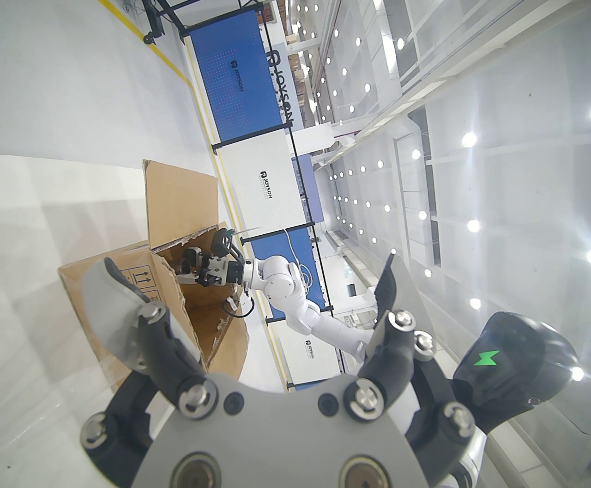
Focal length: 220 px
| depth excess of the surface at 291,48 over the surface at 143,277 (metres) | 5.7 |
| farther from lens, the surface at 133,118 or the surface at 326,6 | surface at 326,6 |
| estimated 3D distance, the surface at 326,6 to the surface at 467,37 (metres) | 4.4 |
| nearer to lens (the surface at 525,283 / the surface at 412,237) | surface at 525,283 |
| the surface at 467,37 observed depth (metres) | 3.0 |
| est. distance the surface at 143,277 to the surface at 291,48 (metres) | 8.1 |
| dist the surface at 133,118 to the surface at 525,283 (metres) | 5.5 |
